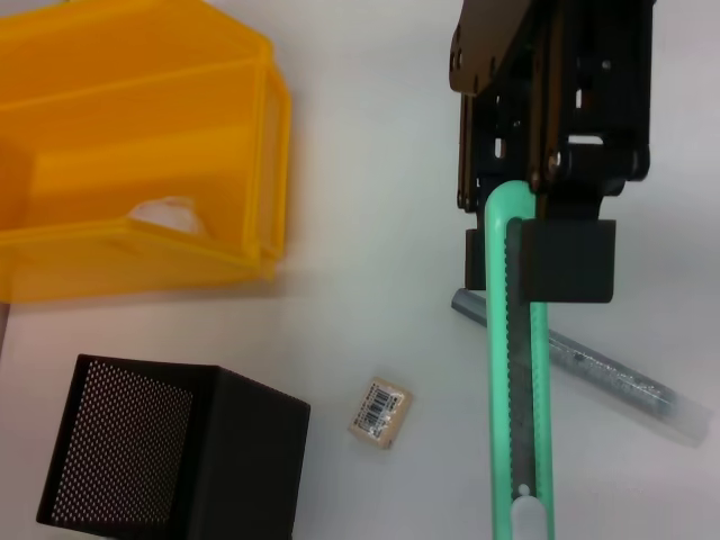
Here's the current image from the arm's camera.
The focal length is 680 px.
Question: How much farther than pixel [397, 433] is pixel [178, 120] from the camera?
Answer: Around 9.0 cm

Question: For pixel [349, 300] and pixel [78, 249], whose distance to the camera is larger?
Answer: Pixel [349, 300]

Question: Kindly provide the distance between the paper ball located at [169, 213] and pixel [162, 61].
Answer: Around 8.7 cm

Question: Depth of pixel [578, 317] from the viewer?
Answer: Around 35.0 cm

